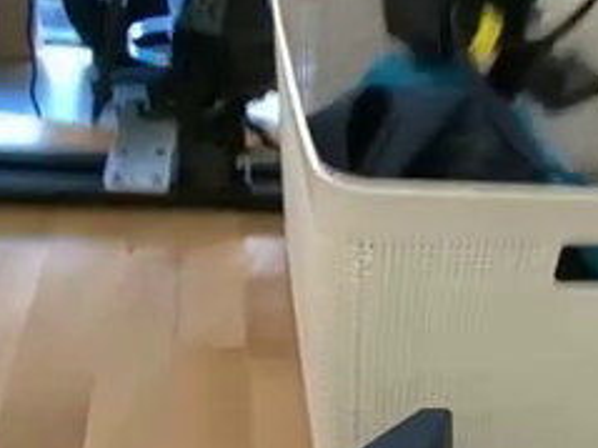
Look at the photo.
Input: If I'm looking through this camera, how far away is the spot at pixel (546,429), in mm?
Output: It's roughly 405 millimetres from the lens.
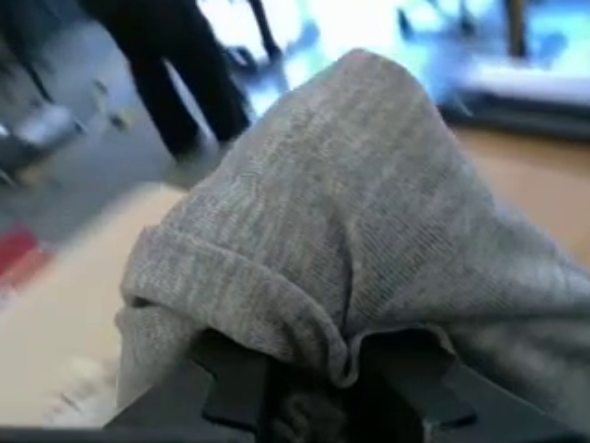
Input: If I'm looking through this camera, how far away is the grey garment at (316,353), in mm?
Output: It's roughly 89 millimetres from the lens.
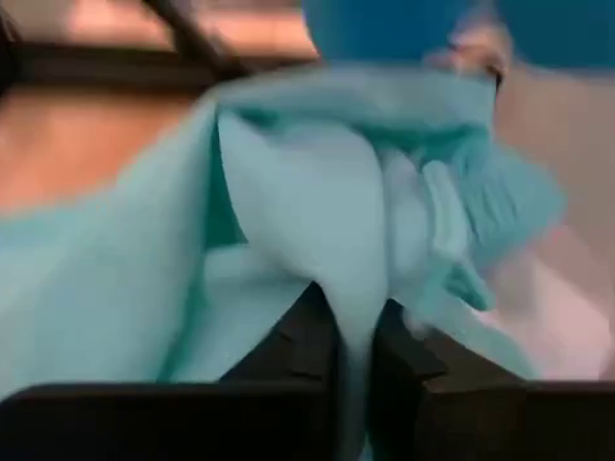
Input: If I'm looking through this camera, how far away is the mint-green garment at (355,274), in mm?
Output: It's roughly 87 millimetres from the lens.
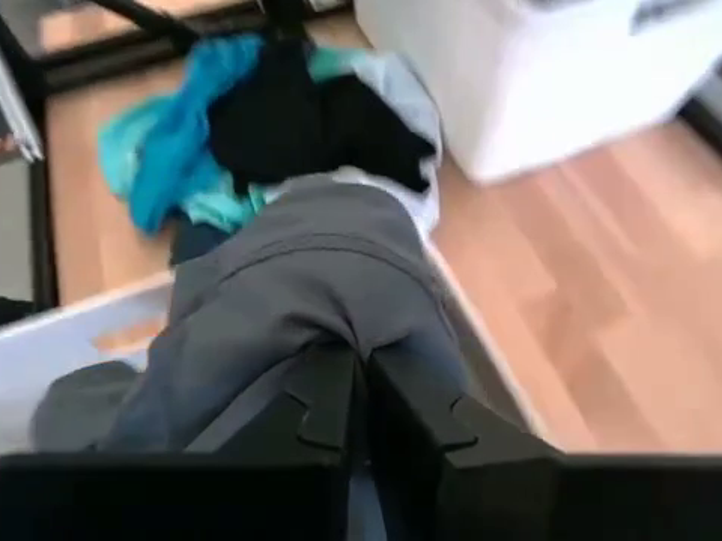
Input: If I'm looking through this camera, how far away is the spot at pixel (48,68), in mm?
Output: It's roughly 635 millimetres from the lens.
